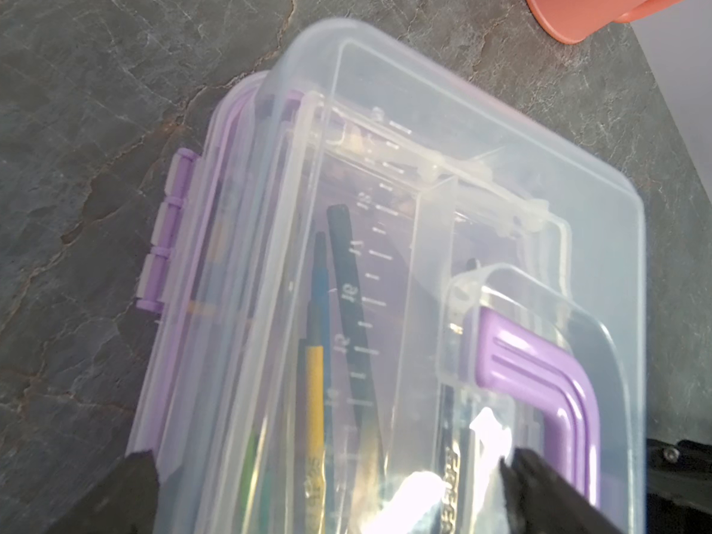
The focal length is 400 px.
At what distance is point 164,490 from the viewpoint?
0.109m

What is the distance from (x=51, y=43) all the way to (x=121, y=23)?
32mm

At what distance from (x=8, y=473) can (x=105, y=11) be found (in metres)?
0.191

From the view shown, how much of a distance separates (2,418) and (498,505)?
0.202 metres

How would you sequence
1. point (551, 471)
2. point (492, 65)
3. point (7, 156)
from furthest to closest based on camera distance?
point (492, 65) > point (7, 156) > point (551, 471)

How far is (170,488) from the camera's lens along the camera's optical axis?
0.358ft

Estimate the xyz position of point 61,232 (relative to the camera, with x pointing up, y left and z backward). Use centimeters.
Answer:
(1.4, 12.6, -16.1)

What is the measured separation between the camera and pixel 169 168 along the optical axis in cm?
18.5

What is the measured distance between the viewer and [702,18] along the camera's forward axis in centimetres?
40.8

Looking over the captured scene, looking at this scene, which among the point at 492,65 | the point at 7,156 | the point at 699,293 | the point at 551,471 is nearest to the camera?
the point at 551,471

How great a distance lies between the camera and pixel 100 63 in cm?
17.3

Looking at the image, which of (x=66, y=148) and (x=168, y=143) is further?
(x=168, y=143)

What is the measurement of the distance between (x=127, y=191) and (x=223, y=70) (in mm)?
79

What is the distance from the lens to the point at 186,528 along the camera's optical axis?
0.322 ft

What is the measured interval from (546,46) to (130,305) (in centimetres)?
37.0

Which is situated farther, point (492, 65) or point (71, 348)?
point (492, 65)

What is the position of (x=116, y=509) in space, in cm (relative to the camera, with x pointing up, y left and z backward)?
(-4.4, 4.7, -7.7)

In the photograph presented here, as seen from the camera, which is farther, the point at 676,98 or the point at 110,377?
the point at 676,98

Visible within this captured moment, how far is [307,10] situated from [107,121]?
0.131 metres

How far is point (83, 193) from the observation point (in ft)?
0.545

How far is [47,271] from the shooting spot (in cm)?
15.7

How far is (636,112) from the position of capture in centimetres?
41.8

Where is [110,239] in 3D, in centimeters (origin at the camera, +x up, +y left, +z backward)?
(1.2, 11.0, -17.0)
